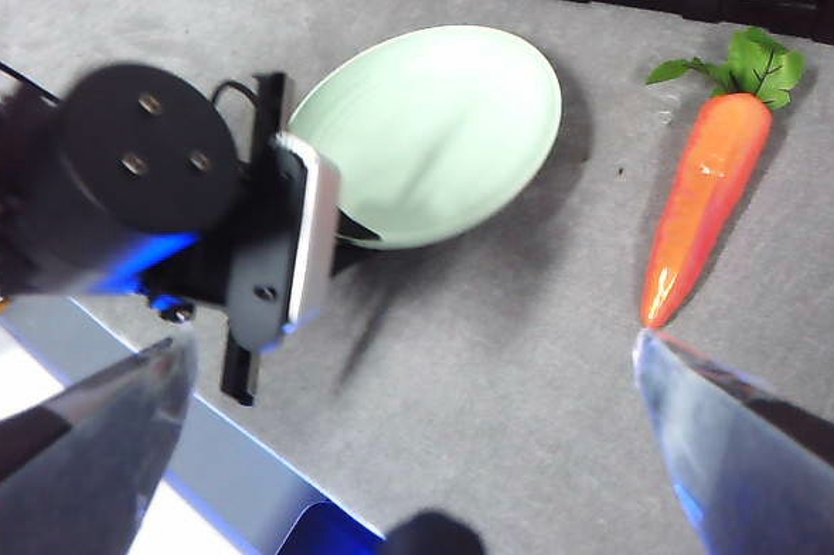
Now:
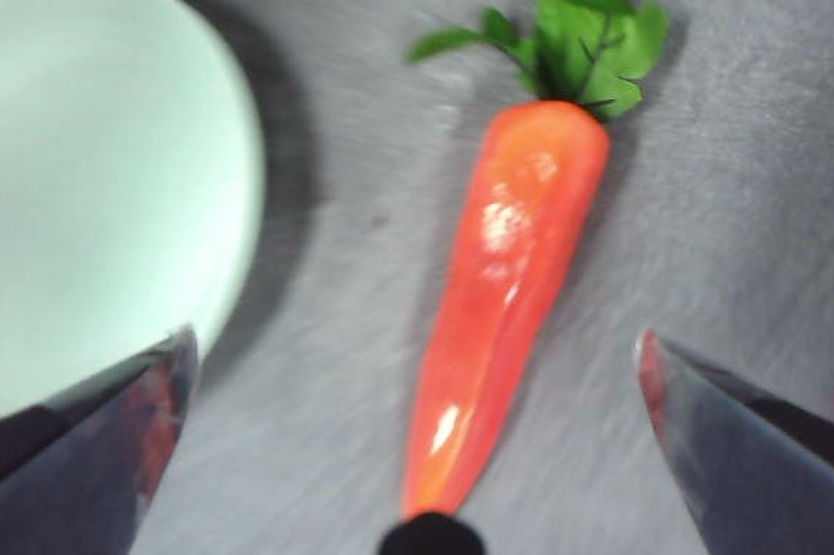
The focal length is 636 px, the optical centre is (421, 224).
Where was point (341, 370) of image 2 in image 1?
[596, 247]
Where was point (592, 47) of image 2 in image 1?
[761, 73]
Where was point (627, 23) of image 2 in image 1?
[783, 59]
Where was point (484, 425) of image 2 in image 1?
[694, 261]
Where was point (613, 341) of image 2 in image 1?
[771, 234]
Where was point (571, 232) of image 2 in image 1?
[749, 162]
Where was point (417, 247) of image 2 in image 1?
[645, 184]
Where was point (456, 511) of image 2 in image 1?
[669, 322]
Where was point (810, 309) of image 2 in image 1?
out of view
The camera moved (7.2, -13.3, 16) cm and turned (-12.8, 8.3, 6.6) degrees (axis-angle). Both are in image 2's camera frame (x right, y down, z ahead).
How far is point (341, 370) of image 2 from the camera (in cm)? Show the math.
Match in image 1: (596, 247)
Lens distortion: small
Corrected for the turn = (596, 247) rotated by (12.8, -8.3, -6.6) degrees = (496, 90)
Shift in y = 90 - 370 = -280 px
Pixels from centre = 90 - 224 = -134 px
Depth = (focal length × move down - pixels from centre × move ahead) / shift = (636 × (-13.3) - (-134) × 16) / (-280) = (-8458.8 - (-2144)) / (-280) = -6314.8 / (-280) = 22.6 cm
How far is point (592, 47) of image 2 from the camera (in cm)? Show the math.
Match in image 1: (761, 73)
Lens distortion: small
Corrected for the turn = (761, 73) rotated by (12.8, -8.3, -6.6) degrees = (646, -108)
Shift in y = -108 - 47 = -155 px
Pixels from centre = -108 - 224 = -332 px
Depth = (focal length × move down - pixels from centre × move ahead) / shift = (636 × (-13.3) - (-332) × 16) / (-155) = (-8458.8 - (-5312)) / (-155) = -3146.8 / (-155) = 20.3 cm
